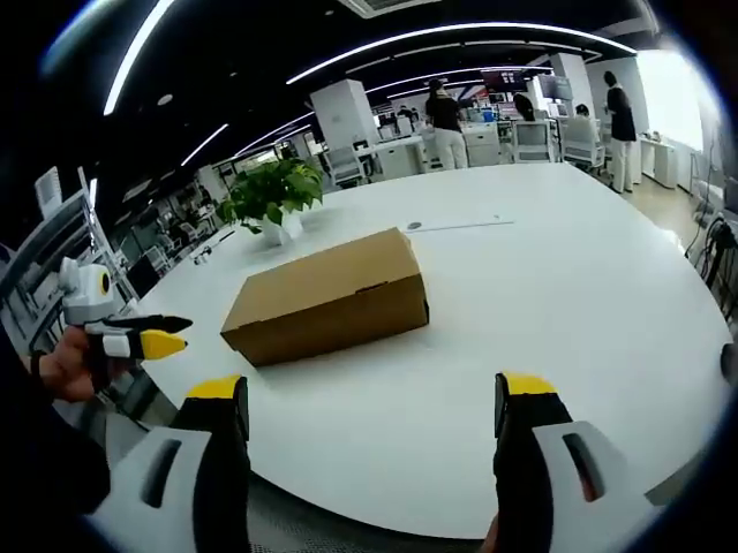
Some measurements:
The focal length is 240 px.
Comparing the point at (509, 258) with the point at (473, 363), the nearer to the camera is the point at (473, 363).
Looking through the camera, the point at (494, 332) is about eleven inches away.
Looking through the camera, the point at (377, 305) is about twelve inches away.
